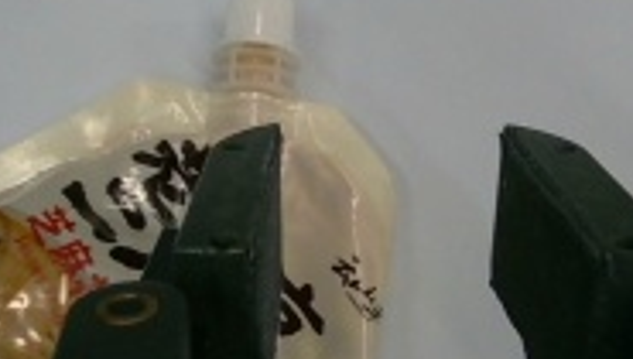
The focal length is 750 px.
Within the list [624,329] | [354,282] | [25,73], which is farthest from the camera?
[25,73]

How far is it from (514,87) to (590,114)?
0.022m

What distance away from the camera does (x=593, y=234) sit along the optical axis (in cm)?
7.3

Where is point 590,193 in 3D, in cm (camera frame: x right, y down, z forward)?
(3.0, 0.1, 8.0)

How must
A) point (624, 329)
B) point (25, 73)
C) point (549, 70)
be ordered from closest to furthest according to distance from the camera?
point (624, 329), point (25, 73), point (549, 70)

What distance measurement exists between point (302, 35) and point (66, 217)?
0.079 meters

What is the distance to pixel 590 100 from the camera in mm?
207

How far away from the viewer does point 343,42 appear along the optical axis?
203 millimetres

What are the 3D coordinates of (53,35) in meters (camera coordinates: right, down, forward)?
(-0.068, -0.037, 0.191)

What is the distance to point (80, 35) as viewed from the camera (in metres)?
0.192

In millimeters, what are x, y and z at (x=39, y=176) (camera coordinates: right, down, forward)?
(-64, -1, 173)

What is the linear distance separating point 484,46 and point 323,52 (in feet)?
0.153

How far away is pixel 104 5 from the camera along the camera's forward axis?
0.196 metres

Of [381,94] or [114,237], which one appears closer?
[114,237]

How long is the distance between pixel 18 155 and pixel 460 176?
0.357 feet

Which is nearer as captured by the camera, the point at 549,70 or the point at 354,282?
the point at 354,282

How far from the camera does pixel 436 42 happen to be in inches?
8.15

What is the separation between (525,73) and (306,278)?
9.0 centimetres

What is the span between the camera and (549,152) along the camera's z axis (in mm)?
89

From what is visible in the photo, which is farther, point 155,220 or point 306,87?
point 306,87

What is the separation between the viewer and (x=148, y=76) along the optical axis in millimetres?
190

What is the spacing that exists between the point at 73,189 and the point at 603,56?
0.150m

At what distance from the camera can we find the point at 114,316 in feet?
0.229
